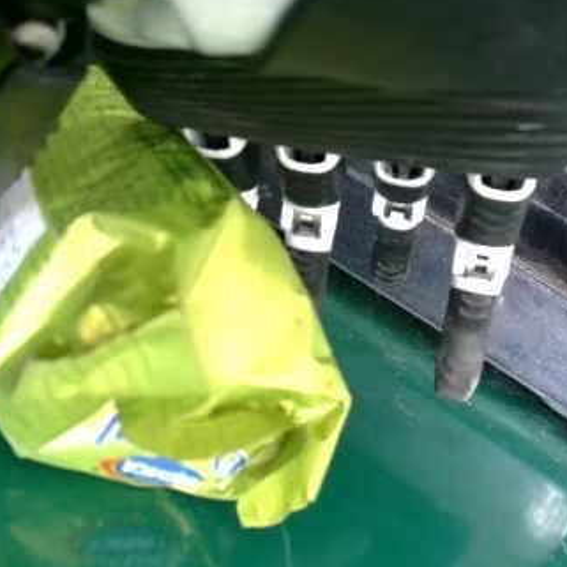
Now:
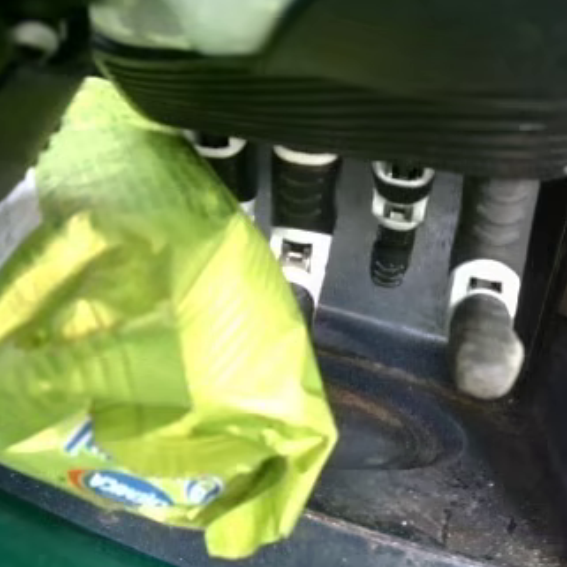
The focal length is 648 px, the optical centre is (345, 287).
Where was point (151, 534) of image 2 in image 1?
hidden
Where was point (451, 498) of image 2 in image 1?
hidden
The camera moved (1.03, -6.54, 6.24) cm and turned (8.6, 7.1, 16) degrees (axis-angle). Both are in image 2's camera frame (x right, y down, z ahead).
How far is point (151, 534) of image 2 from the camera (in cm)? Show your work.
Match in image 1: hidden, so can't triangulate
Depth: about 20.1 cm
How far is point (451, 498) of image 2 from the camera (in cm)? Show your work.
Match in image 1: hidden, so can't triangulate
Depth: about 23.5 cm
